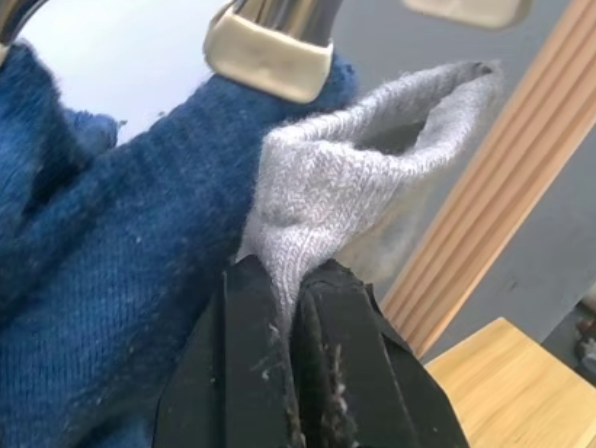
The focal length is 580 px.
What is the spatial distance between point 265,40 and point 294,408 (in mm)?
53

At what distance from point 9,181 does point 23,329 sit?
0.026 meters

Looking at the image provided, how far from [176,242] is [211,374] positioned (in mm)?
26

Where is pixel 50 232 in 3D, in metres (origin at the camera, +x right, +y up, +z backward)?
(-0.036, -0.001, -0.080)

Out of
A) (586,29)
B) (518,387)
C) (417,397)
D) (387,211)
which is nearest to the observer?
(417,397)

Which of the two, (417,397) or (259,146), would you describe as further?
(259,146)

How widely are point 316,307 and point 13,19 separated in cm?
5.2

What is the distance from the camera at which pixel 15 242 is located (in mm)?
77

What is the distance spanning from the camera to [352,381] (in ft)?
0.218

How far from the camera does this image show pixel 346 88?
99 mm

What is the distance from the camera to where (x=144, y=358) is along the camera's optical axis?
0.307 ft

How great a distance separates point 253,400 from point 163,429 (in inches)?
0.42

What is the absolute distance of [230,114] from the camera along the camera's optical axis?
9.0 centimetres

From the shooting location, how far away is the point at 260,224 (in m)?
0.086

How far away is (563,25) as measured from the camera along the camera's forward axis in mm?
294

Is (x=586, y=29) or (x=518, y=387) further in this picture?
(x=518, y=387)

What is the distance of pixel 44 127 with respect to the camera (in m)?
0.074

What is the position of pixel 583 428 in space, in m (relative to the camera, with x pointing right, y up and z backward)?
(0.181, -0.131, -0.391)

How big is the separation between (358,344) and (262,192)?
0.027 m

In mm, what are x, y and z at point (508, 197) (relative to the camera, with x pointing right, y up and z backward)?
(115, 15, -337)

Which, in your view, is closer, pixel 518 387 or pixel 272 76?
pixel 272 76

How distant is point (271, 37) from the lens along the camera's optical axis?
0.087 meters

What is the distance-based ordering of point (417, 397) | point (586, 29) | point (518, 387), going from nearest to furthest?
1. point (417, 397)
2. point (586, 29)
3. point (518, 387)
